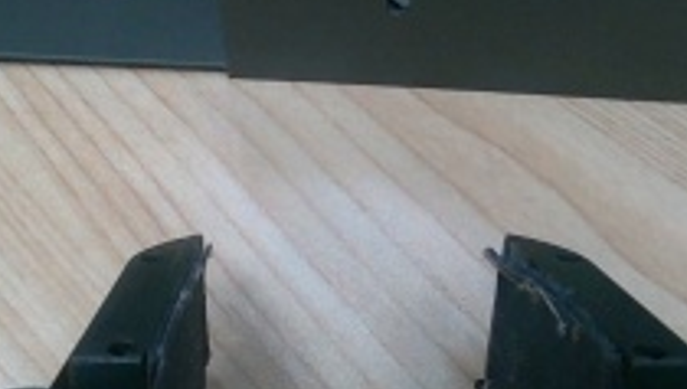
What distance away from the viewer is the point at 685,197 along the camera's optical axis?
0.13m

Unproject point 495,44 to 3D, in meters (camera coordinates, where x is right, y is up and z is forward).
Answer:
(0.027, 0.027, 0.136)

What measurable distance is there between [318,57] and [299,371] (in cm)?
6.2

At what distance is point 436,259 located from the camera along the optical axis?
12.2 centimetres

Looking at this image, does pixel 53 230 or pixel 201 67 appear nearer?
pixel 53 230

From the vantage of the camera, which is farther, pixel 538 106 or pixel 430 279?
pixel 538 106

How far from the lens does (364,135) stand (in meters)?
0.14

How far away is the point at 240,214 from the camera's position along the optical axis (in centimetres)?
12.7

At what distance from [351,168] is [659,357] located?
76 mm

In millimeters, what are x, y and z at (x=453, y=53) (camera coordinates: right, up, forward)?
(20, 26, 138)

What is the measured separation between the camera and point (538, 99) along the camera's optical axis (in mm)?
145

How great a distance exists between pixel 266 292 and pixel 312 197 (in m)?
0.02

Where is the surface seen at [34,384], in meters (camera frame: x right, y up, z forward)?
(-0.049, -0.030, 0.107)

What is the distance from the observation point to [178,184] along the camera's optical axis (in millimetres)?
131

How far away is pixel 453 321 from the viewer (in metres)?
0.12

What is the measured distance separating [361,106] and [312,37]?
17 mm

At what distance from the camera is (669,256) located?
12.4 centimetres

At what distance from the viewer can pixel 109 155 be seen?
0.441ft

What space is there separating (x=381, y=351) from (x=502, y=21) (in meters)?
0.06

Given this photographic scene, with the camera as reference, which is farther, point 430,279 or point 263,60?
point 263,60
